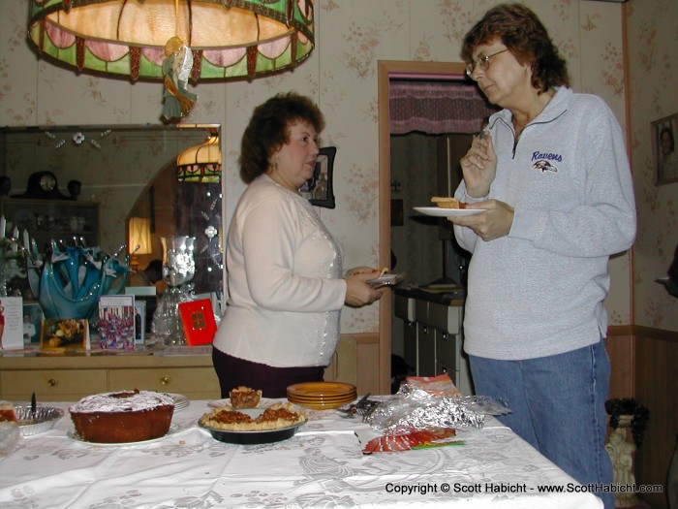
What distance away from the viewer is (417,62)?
3168 mm

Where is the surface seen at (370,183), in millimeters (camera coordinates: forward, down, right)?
(3143, -352, 157)

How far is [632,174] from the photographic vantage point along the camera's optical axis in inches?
124

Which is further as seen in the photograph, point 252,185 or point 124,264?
point 124,264

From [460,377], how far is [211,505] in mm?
2845

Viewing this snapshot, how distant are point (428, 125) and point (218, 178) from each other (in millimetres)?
1224

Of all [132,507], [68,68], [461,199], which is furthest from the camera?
[68,68]

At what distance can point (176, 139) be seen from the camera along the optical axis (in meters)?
3.14

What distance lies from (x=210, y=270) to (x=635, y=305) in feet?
7.12

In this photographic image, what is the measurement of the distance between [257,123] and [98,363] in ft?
4.17

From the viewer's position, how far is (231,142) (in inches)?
122

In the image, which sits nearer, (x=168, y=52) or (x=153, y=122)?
(x=168, y=52)

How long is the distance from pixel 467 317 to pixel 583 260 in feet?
1.04

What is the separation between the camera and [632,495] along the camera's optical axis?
2.98 m

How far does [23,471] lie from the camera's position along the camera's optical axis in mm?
1072

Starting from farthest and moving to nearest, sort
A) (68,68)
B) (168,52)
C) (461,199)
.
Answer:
(68,68) → (461,199) → (168,52)

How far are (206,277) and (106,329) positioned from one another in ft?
1.79

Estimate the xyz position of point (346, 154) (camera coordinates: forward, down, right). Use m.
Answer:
(3.13, -0.49, 0.04)

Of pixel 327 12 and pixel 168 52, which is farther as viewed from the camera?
pixel 327 12

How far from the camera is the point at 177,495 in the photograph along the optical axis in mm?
959

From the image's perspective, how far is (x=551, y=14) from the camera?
325 cm

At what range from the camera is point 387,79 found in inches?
124

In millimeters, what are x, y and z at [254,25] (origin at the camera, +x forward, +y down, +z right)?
(1635, -592, -220)
